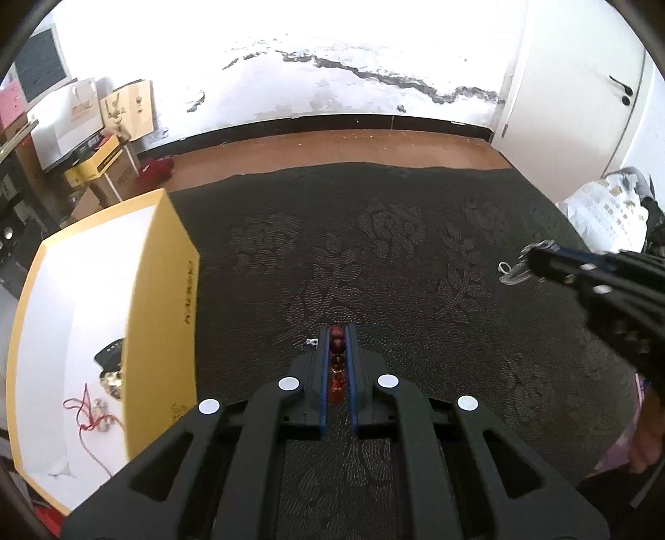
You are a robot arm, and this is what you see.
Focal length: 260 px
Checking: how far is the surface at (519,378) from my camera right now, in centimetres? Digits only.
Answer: 20.1
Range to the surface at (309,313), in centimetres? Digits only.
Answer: 24.7
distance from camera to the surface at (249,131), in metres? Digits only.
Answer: 1.295
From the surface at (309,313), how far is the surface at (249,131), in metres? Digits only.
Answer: 1.435
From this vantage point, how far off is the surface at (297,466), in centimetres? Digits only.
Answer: 16.3
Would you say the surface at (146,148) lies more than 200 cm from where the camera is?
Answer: No.
